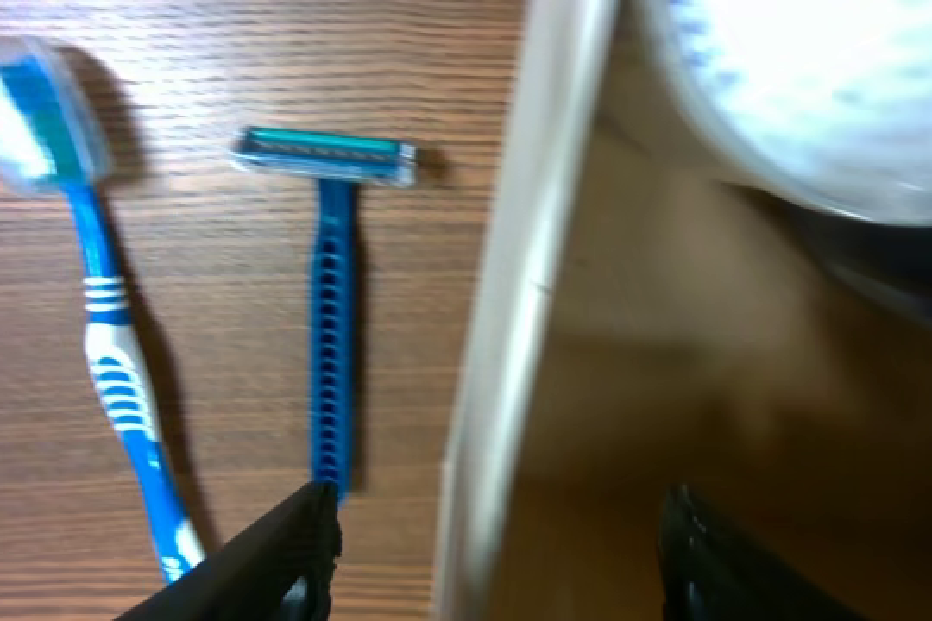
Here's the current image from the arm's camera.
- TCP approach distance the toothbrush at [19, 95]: 6.8 centimetres
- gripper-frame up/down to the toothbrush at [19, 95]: up: 6.1 centimetres
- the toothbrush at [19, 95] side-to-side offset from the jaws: left: 11.2 centimetres
